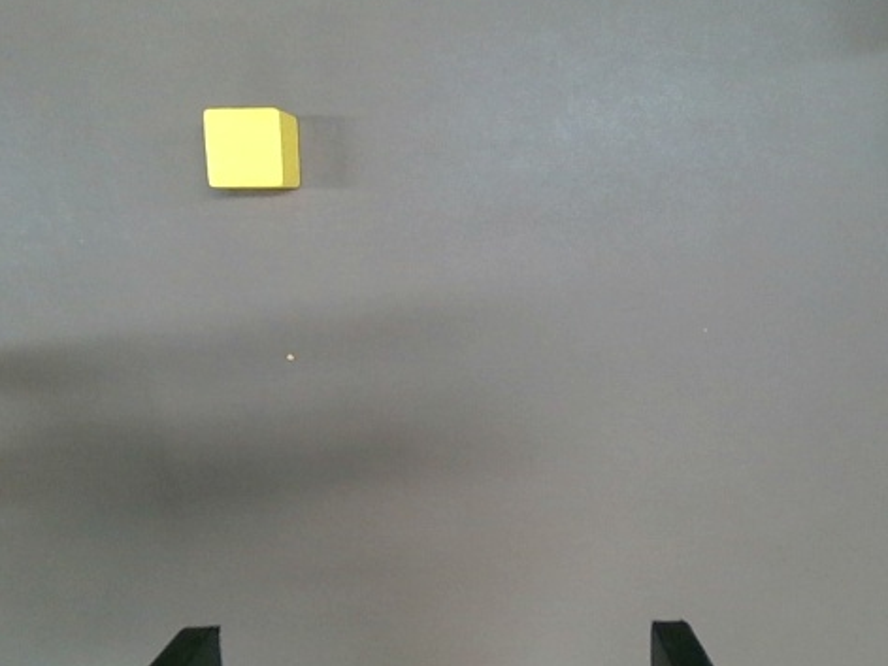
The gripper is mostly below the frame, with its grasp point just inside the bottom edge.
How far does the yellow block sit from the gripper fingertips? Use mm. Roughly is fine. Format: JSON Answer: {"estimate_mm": 393}
